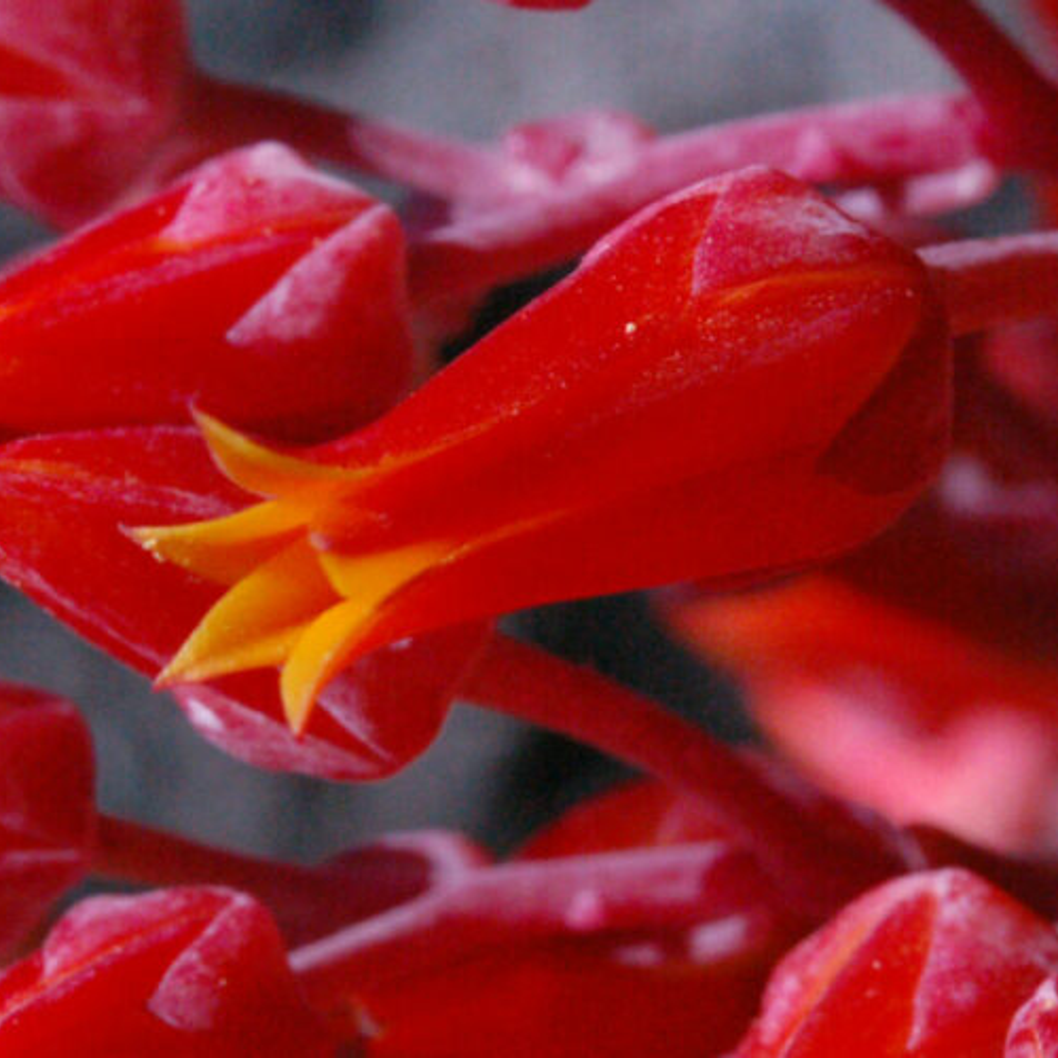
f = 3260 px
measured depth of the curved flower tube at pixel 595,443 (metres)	0.056
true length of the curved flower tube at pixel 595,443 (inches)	0.6
